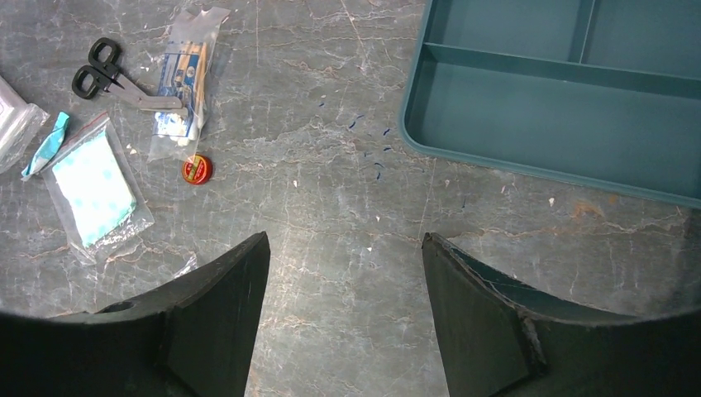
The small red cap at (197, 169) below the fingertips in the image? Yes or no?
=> No.
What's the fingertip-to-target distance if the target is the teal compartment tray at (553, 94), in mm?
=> 205 millimetres away.
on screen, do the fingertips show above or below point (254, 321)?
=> The fingertips appear above point (254, 321) in the image.
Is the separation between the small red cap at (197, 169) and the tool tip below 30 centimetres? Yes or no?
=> yes
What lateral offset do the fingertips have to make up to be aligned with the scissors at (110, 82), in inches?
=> Something like 8.7 inches to the left.
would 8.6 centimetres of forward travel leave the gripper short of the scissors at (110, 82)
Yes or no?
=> yes
